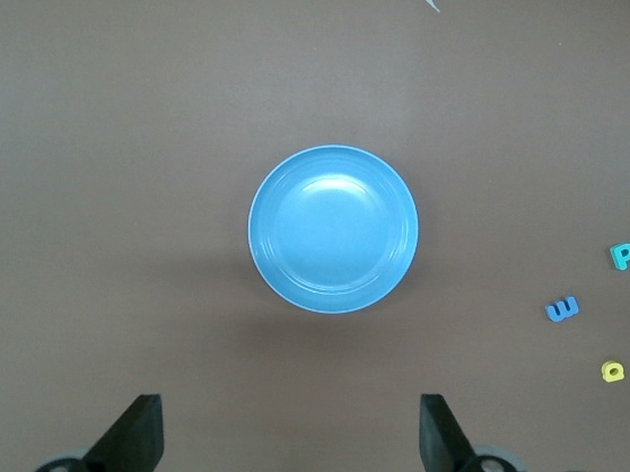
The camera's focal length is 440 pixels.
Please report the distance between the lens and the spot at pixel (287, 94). 50.9 cm
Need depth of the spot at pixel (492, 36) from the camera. 50.1 cm
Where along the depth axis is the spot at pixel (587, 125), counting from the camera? 51.6 cm
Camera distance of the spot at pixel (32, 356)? 55.0 cm
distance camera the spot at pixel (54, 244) 53.1 cm
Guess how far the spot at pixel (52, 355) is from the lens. 55.0 cm
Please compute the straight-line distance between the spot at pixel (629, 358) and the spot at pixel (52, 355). 74.0 cm
